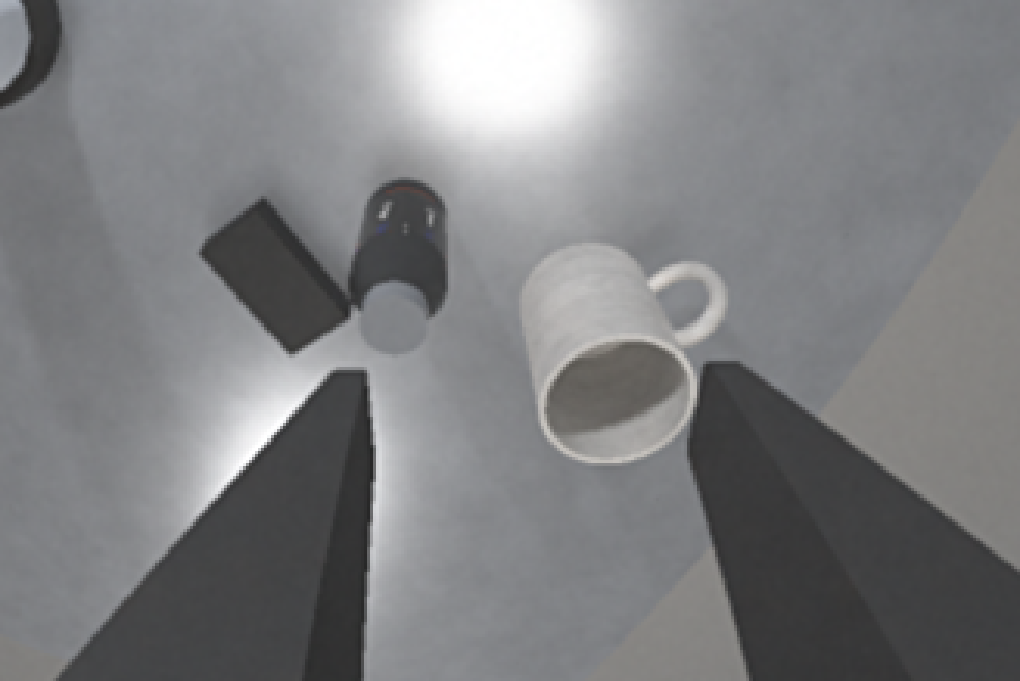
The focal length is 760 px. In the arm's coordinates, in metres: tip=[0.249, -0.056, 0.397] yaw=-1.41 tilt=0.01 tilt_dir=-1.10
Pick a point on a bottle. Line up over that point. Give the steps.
Bottle: pixel (399, 265)
Going straight down, the gripper lands at: (466, 26)
Error right in the image ≈ -0.033 m
Error up in the image ≈ -0.092 m
Image right, in the arm's axes = (cos(yaw), sin(yaw)) = (cos(-1.41), sin(-1.41)) = (0.160, -0.987)
Image up, in the arm's axes = (-sin(yaw), cos(yaw)) = (0.987, 0.160)
Move = error right × image right + error up × image up = -0.033 × (0.160, -0.987) + (-0.092) × (0.987, 0.160) = (-0.096, 0.018) m
Goal = tip + move = (0.249, -0.056) + (-0.096, 0.018) = (0.153, -0.038) m
Distance to move = √((-0.096)² + 0.018²) = 0.098 m
Lined up already (within 0.02 m)? 0.098 ≥ 0.02, so no
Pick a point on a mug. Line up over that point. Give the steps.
Mug: pixel (623, 377)
Going straight down, the gripper lands at: (466, 26)
Error right in the image ≈ 0.093 m
Error up in the image ≈ -0.200 m
Image right, in the arm's axes = (cos(yaw), sin(yaw)) = (cos(-1.41), sin(-1.41)) = (0.160, -0.987)
Image up, in the arm's axes = (-sin(yaw), cos(yaw)) = (0.987, 0.160)
Move = error right × image right + error up × image up = 0.093 × (0.160, -0.987) + (-0.200) × (0.987, 0.160) = (-0.183, -0.124) m
Goal = tip + move = (0.249, -0.056) + (-0.183, -0.124) = (0.066, -0.180) m
Distance to move = √((-0.183)² + (-0.124)²) = 0.221 m
Lined up already (within 0.02 m)? 0.221 ≥ 0.02, so no
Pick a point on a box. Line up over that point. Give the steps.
Box: pixel (278, 278)
Going straight down, the gripper lands at: (466, 26)
Error right in the image ≈ -0.109 m
Error up in the image ≈ -0.136 m
Image right, in the arm's axes = (cos(yaw), sin(yaw)) = (cos(-1.41), sin(-1.41)) = (0.160, -0.987)
Image up, in the arm's axes = (-sin(yaw), cos(yaw)) = (0.987, 0.160)
Move = error right × image right + error up × image up = -0.109 × (0.160, -0.987) + (-0.136) × (0.987, 0.160) = (-0.152, 0.086) m
Goal = tip + move = (0.249, -0.056) + (-0.152, 0.086) = (0.097, 0.030) m
Distance to move = √((-0.152)² + 0.086²) = 0.175 m
Lined up already (within 0.02 m)? 0.175 ≥ 0.02, so no
